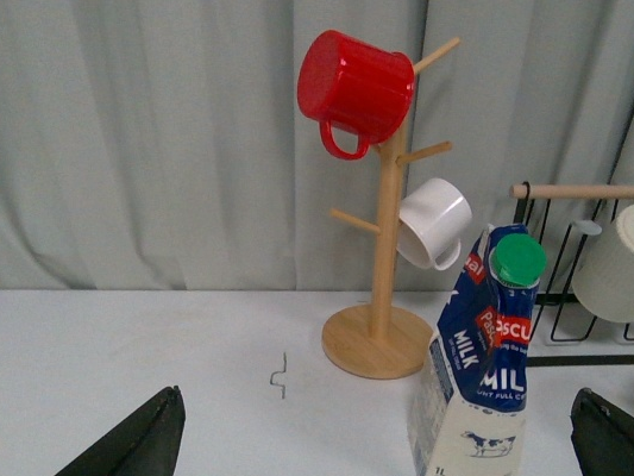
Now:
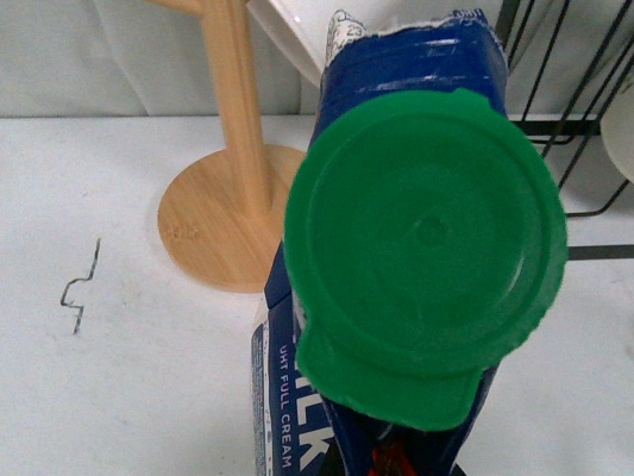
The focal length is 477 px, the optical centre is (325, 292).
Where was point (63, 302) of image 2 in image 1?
[271, 383]
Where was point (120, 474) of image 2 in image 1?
[329, 464]
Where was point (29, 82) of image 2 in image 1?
[238, 269]
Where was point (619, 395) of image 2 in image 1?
hidden
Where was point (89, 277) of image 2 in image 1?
[284, 371]
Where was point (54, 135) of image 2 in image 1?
[241, 299]
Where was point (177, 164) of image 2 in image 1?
[321, 315]
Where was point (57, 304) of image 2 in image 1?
[268, 383]
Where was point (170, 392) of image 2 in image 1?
[347, 427]
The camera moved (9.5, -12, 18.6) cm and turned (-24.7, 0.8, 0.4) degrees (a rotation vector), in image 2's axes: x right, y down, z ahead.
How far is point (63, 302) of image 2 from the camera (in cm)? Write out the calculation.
In image 1: (271, 383)
Lens distortion: small
Without the rotation = (271, 383) rotated by (24.7, -0.8, -0.4) degrees = (263, 174)
Parallax in x = 263 - 63 = 200 px
Pixels from centre = 263 - 325 = -62 px
Depth = (focal length · move right - pixels from centre · move ahead) / parallax = (477 · 9.5 - (-62) · 18.6) / 200 = (4531.5 - (-1153.2)) / 200 = 5684.7 / 200 = 28.4 cm
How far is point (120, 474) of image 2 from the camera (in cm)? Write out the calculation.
In image 1: (329, 464)
Lens distortion: small
Without the rotation = (329, 464) rotated by (24.7, -0.8, -0.4) degrees = (323, 251)
Parallax in y = 251 - 474 = -223 px
Pixels from centre = 251 - 292 = -41 px
Depth = (focal length · move down - pixels from centre · move ahead) / parallax = (477 · (-12) - (-41) · 18.6) / (-223) = (-5724 - (-762.6)) / (-223) = -4961.4 / (-223) = 22.2 cm
